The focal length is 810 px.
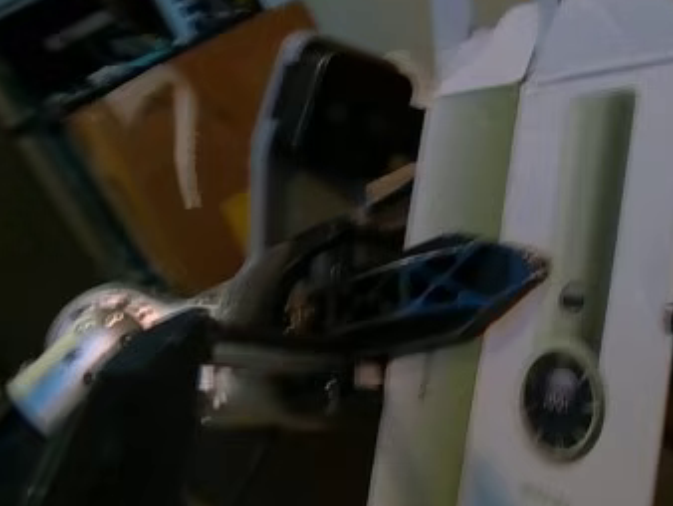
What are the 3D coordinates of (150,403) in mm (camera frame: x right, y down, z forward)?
(-20, 16, 87)

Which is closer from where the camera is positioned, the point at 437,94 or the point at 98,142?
the point at 437,94

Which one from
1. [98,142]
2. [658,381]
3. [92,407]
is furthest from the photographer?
[98,142]

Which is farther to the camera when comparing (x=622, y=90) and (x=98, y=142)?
(x=98, y=142)

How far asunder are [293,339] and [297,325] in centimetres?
1.0

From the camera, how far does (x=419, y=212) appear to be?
0.234 meters

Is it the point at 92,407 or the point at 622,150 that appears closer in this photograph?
the point at 92,407

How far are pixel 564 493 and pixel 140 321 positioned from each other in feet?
0.552

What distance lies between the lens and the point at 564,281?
0.614 feet

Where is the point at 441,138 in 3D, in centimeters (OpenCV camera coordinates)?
(3.1, -3.4, 23.5)

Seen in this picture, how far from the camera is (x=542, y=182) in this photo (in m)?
0.198

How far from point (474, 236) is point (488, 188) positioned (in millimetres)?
14

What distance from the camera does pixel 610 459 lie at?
17.0 centimetres

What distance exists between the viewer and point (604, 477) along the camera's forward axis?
0.171m

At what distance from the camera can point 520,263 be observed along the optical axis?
0.643 feet

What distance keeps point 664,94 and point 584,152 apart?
23mm

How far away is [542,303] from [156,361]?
121mm

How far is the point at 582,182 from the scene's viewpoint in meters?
0.187

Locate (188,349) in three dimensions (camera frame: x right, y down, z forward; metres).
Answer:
(-0.019, 0.012, 0.103)

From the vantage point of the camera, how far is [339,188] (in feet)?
0.865

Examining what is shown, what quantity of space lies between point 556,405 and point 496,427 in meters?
0.021

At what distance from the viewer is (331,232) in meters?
0.245

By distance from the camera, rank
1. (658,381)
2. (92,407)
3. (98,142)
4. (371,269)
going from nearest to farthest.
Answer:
1. (92,407)
2. (658,381)
3. (371,269)
4. (98,142)
